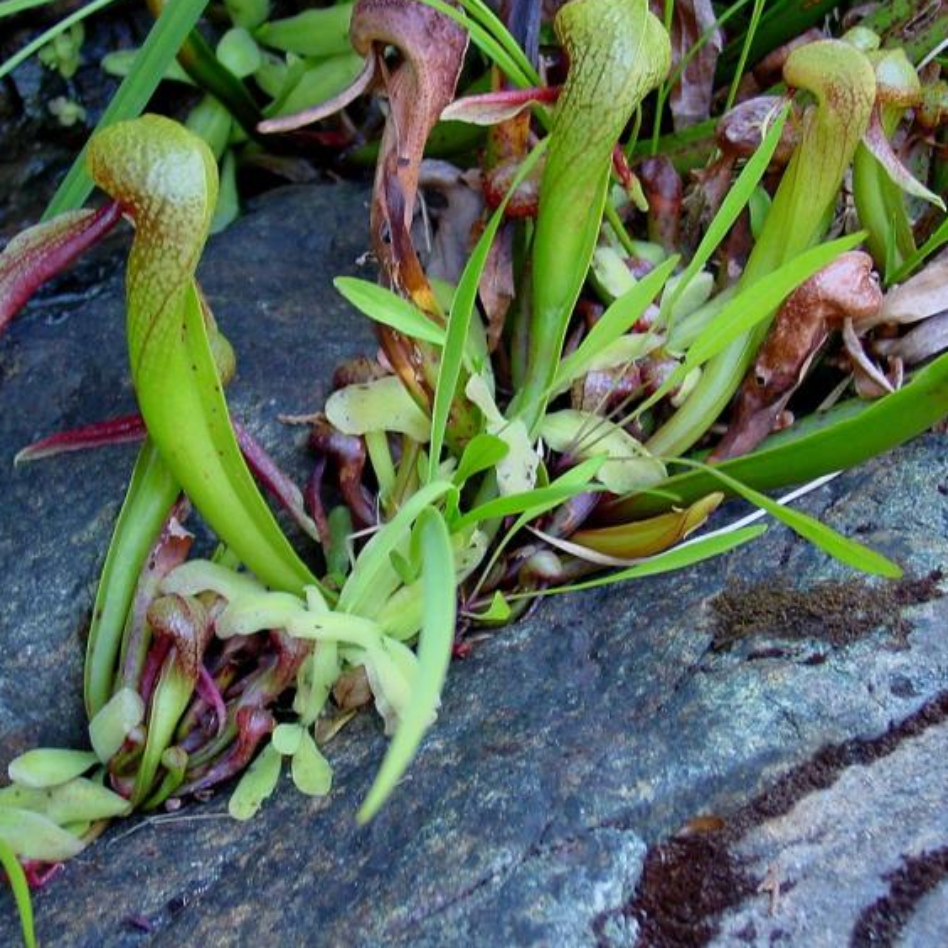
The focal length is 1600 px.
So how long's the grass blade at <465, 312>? Roughly 13.0 cm at its longest.
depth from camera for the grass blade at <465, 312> 60.7 cm or so.
